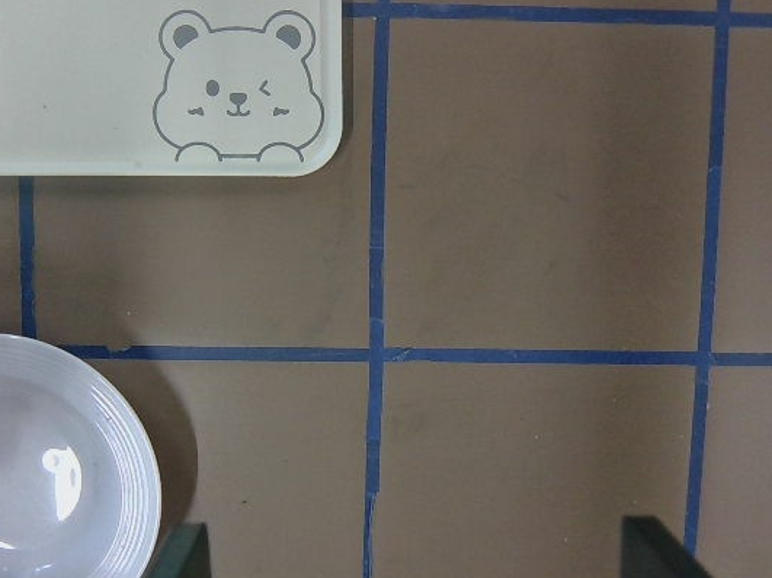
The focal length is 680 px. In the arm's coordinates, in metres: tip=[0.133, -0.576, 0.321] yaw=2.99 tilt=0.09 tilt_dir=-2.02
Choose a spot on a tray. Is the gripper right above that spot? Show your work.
Tray: pixel (67, 74)
Going straight down, the gripper lands at: (368, 359)
Error right in the image ≈ -0.201 m
Error up in the image ≈ 0.202 m
Image right, in the arm's axes = (cos(yaw), sin(yaw)) = (cos(2.99), sin(2.99)) = (-0.989, 0.151)
Image up, in the arm's axes = (-sin(yaw), cos(yaw)) = (-0.151, -0.989)
Move = error right × image right + error up × image up = -0.201 × (-0.989, 0.151) + 0.202 × (-0.151, -0.989) = (0.168, -0.230) m
Target = tip + move = (0.133, -0.576) + (0.168, -0.230) = (0.301, -0.806) m
Length of the move = √(0.168² + (-0.230)²) = 0.285 m
Lined up (within 0.02 m)? 0.285 ≥ 0.02, so no
